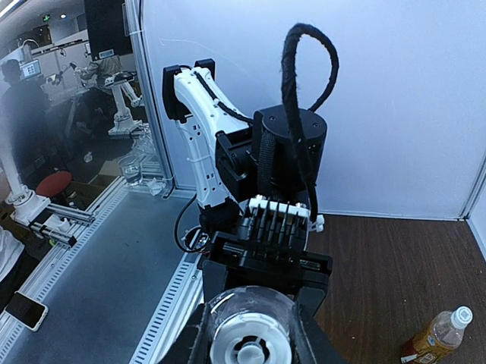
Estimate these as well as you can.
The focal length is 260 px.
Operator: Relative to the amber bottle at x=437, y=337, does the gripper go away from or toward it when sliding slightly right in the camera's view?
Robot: toward
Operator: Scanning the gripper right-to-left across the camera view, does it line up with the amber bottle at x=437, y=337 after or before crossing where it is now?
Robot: before
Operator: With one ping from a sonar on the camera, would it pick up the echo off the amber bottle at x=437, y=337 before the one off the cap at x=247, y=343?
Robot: no
